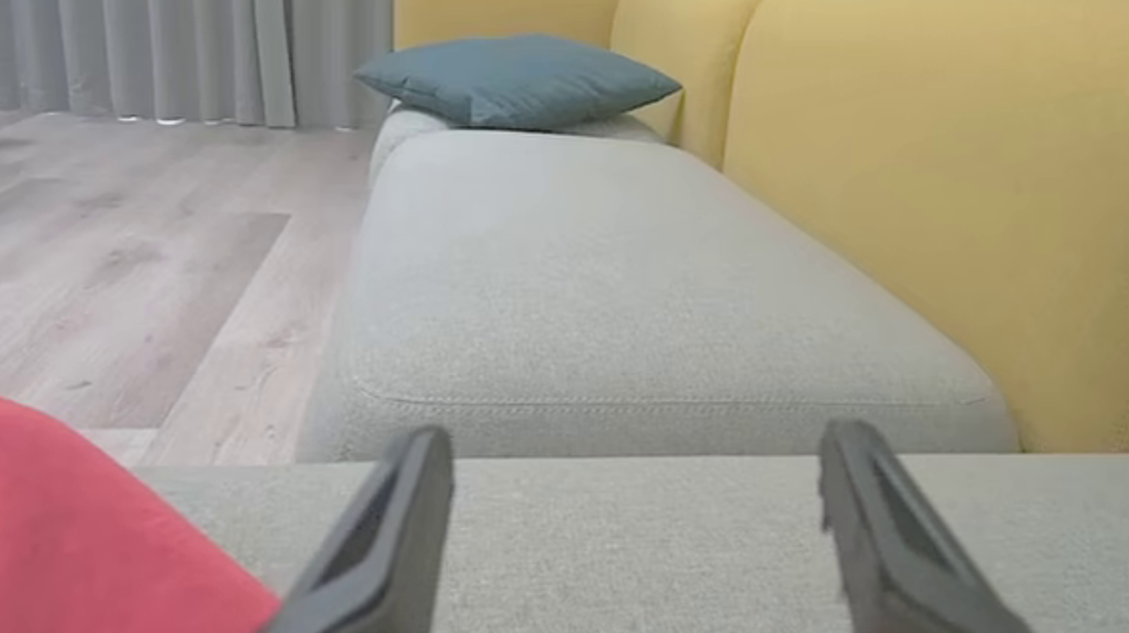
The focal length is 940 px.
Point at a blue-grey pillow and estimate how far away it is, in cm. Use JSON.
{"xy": [531, 79], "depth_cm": 170.1}
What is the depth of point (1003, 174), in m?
0.85
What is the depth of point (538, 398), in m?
0.66
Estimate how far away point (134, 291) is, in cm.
172.6
